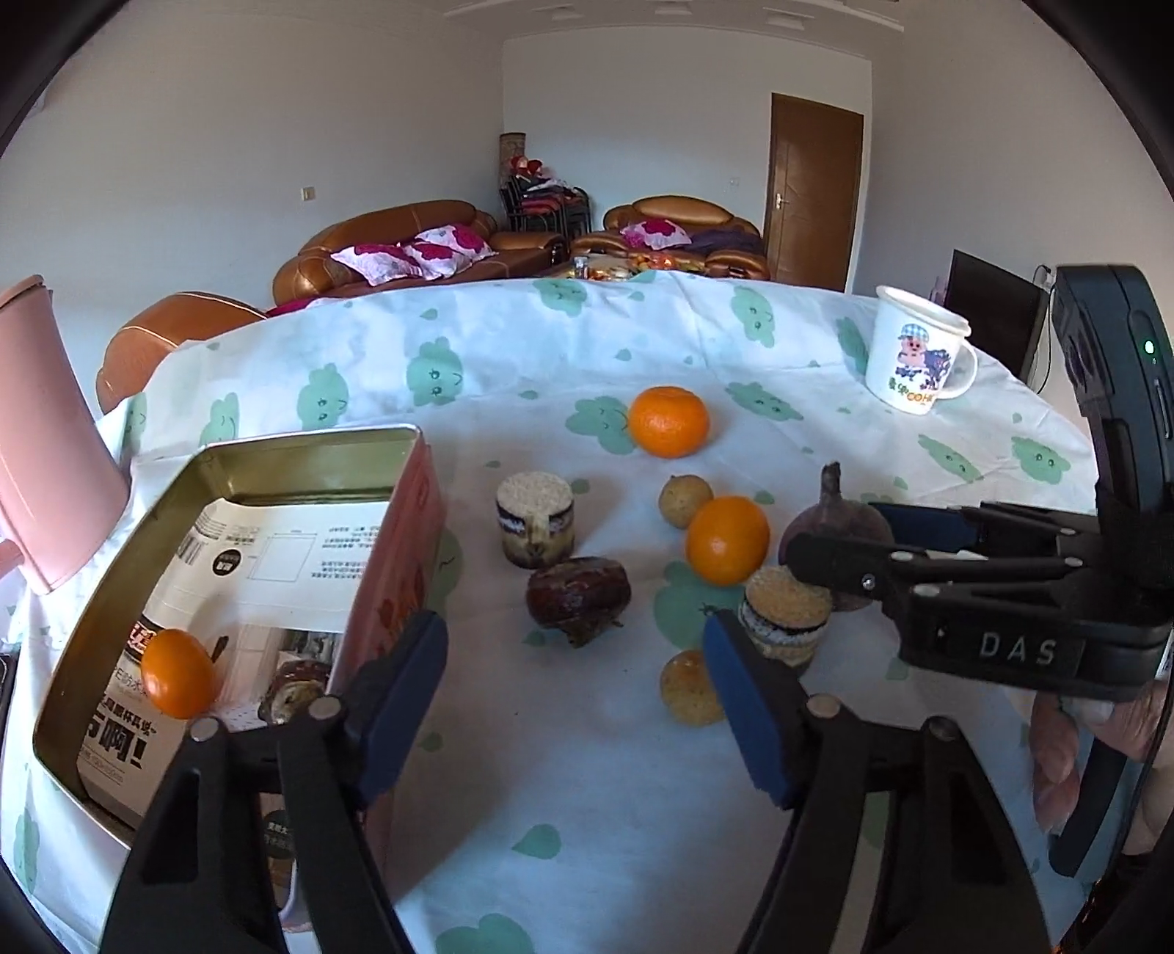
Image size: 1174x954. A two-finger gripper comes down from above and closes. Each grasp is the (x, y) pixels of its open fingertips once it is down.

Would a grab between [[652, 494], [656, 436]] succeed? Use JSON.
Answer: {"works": false, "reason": "finger_hits_object"}

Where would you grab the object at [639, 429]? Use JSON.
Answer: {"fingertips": [[594, 441], [732, 432]]}

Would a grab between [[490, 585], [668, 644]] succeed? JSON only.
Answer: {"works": true}

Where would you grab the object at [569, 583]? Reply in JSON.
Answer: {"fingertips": [[478, 628], [671, 594]]}

